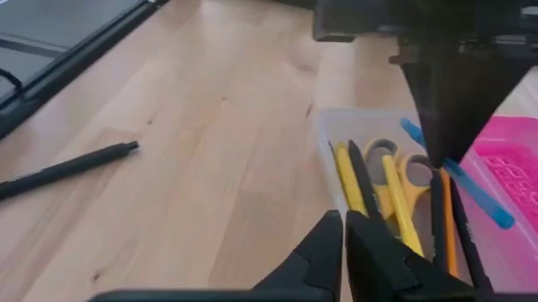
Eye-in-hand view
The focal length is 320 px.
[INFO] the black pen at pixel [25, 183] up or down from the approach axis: down
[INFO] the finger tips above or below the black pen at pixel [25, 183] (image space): below
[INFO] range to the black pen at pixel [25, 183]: 21.6 centimetres
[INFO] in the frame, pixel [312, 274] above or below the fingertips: below
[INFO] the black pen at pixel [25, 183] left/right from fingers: 20.7 centimetres to the left
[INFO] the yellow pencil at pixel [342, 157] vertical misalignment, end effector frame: 2.7 centimetres down
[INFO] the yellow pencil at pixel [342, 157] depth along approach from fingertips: 16.8 centimetres
